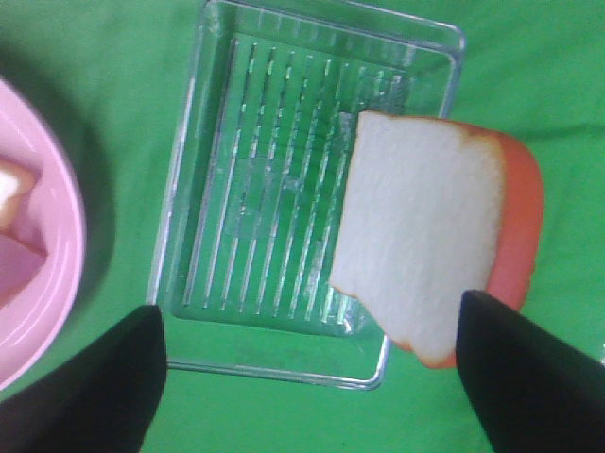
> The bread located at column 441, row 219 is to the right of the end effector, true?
yep
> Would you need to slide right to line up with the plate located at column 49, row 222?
nope
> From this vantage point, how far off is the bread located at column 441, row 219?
0.194 m
